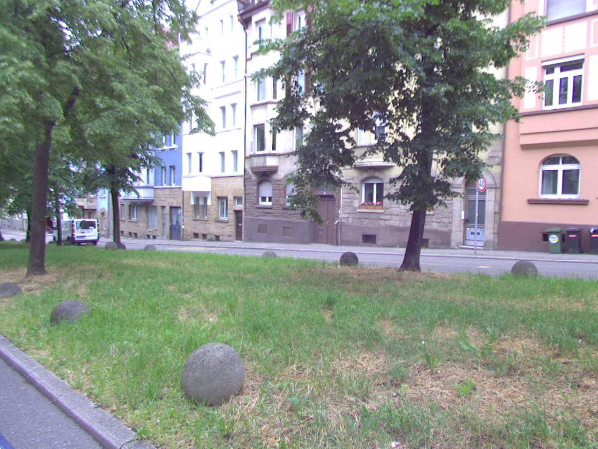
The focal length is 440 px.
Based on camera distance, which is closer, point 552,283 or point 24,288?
point 552,283

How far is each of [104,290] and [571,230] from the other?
48.0 ft

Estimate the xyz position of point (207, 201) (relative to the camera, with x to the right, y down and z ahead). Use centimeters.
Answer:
(-682, -170, 3415)

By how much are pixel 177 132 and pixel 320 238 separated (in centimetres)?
1621

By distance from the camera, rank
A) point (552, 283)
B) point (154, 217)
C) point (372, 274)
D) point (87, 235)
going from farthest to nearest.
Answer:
point (154, 217), point (87, 235), point (372, 274), point (552, 283)

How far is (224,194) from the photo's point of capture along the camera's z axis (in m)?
32.4

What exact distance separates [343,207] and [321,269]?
44.7ft

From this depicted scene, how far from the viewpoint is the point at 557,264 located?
1283 cm

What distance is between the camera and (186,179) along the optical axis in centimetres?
3435

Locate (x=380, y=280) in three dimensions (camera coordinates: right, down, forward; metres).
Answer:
(1.51, 1.00, 8.05)

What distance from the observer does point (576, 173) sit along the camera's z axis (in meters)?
15.7

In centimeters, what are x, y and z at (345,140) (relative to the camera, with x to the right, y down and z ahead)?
(88, -153, 818)

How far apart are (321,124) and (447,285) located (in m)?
3.62

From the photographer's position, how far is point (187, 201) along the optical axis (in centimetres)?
3642

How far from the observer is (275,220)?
1103 inches

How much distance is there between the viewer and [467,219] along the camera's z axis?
61.4ft

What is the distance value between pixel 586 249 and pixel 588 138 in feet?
12.6

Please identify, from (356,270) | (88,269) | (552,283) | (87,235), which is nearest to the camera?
(552,283)

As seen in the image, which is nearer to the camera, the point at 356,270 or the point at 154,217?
the point at 356,270

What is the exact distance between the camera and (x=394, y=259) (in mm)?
16407

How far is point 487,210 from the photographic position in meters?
17.7

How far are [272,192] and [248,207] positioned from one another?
270cm

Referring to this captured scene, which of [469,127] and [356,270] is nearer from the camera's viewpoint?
[469,127]
